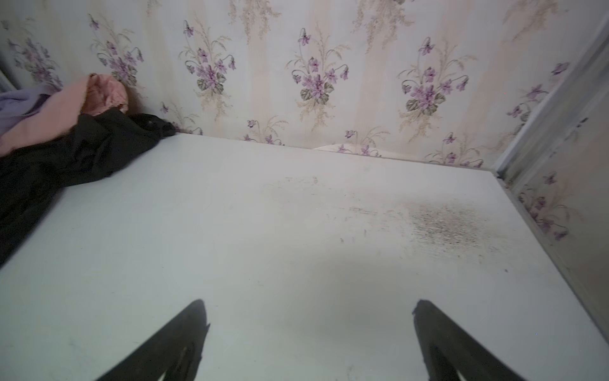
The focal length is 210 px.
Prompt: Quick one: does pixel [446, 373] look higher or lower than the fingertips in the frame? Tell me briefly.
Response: In the frame, pixel [446, 373] appears lower than the fingertips.

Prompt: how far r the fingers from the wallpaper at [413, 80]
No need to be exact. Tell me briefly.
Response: The gap from the gripper tips to the wallpaper at [413, 80] is around 0.44 m.

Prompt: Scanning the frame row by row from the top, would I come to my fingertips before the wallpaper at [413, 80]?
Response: No.

